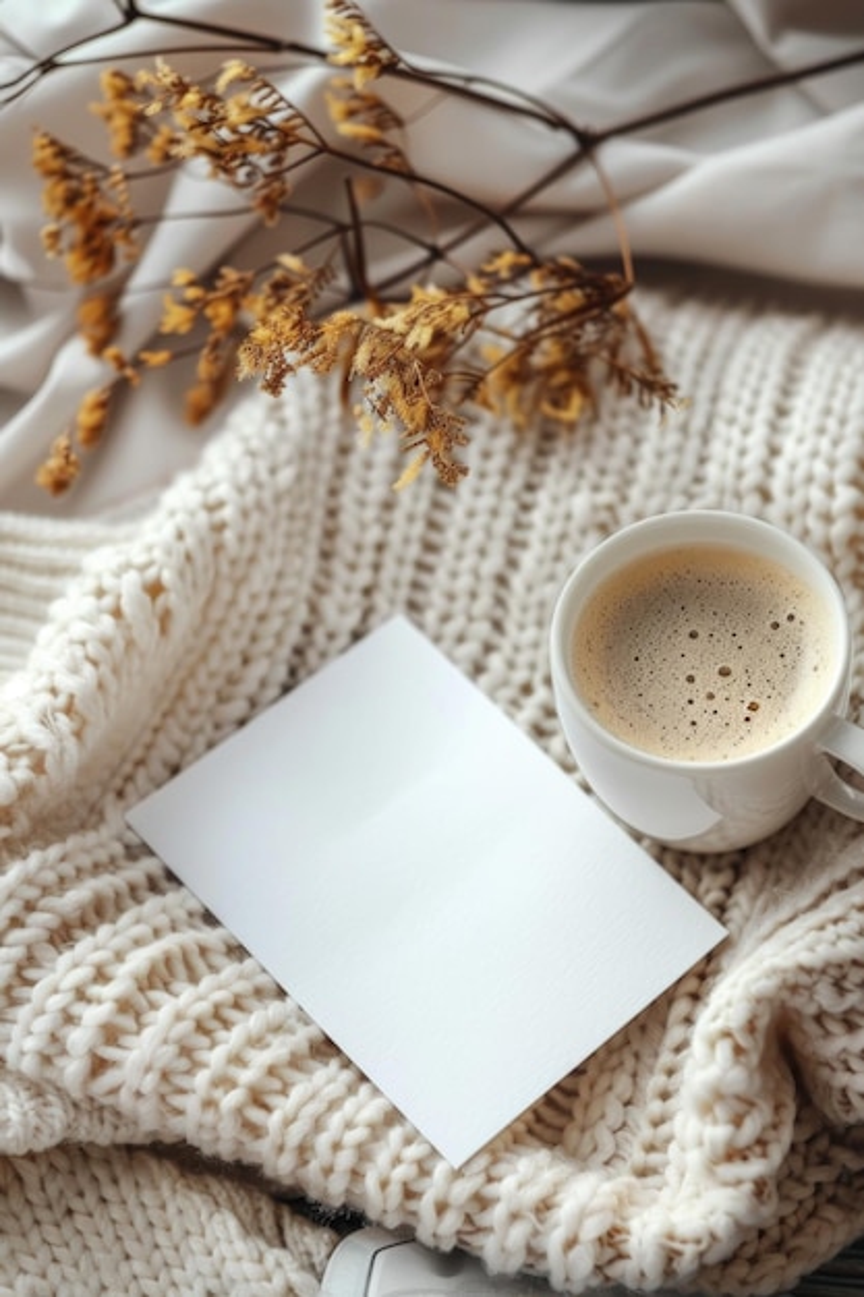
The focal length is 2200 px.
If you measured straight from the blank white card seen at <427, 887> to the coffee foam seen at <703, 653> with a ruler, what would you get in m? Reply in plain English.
Just about 0.109 meters.

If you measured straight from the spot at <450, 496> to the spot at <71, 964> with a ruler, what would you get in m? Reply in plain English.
Just about 0.196 meters.

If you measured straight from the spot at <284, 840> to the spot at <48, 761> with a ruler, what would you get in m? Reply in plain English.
Just about 0.078 meters.

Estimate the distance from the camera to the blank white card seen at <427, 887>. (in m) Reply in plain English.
0.657 meters from the camera.

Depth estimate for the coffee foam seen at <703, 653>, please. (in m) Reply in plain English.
Roughly 0.628 meters from the viewpoint.

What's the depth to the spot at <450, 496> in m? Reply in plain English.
0.709 meters from the camera.

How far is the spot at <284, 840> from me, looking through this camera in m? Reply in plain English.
Roughly 0.666 meters.

